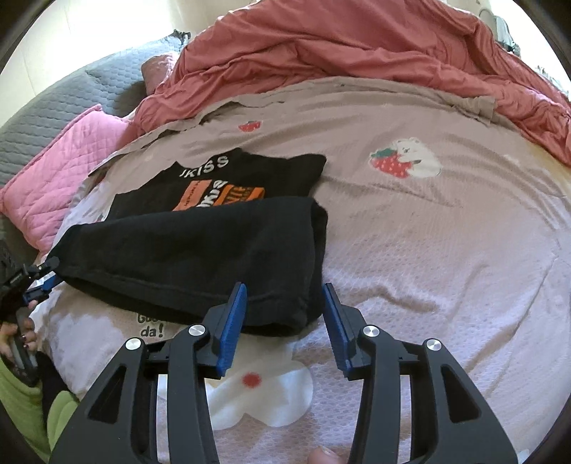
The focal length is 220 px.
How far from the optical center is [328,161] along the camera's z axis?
0.269 meters

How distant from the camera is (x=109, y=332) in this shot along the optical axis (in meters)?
0.170

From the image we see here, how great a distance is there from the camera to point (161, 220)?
0.176 meters

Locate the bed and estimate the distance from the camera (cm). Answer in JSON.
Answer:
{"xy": [446, 257], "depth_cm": 14.5}

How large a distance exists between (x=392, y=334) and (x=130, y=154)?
75.3 cm

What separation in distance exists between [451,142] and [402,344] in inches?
12.30

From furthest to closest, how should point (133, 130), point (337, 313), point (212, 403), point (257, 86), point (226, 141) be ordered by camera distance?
point (133, 130)
point (257, 86)
point (226, 141)
point (212, 403)
point (337, 313)

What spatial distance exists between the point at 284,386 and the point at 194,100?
687 mm

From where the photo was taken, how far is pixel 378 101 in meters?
0.356

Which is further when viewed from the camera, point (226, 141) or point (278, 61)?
point (278, 61)

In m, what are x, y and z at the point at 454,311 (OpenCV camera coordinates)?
(0.124, 0.056, 0.115)

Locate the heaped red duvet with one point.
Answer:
(357, 46)

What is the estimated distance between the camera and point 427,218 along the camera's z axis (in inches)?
6.87

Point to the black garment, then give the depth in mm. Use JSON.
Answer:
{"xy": [193, 246], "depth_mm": 159}

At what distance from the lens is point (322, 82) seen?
1.370ft

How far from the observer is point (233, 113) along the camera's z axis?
485mm

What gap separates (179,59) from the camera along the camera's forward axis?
0.528 m

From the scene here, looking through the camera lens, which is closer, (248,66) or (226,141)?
(226,141)

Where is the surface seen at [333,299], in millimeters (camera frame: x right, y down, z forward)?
(23, 30, 97)

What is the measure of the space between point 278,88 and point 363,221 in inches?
20.29
